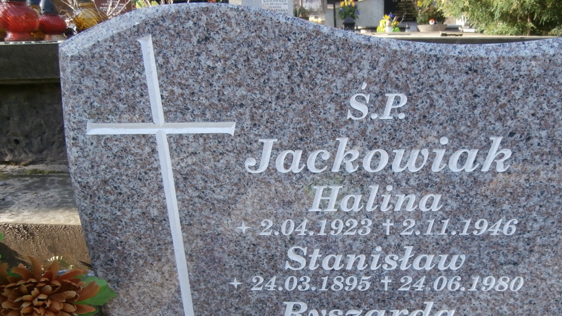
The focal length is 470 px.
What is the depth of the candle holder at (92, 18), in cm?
208.2
